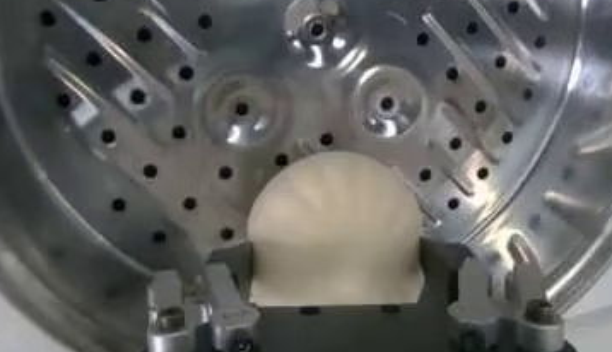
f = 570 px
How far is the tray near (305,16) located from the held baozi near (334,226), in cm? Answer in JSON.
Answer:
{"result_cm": 9.8}
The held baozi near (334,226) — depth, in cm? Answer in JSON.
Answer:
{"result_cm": 23.2}
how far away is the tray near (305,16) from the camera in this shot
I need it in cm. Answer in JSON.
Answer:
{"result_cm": 25.7}
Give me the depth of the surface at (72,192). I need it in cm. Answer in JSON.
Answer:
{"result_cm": 26.2}
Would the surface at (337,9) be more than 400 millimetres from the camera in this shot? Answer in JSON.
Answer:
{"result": false}
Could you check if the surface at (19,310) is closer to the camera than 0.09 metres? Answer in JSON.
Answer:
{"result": false}
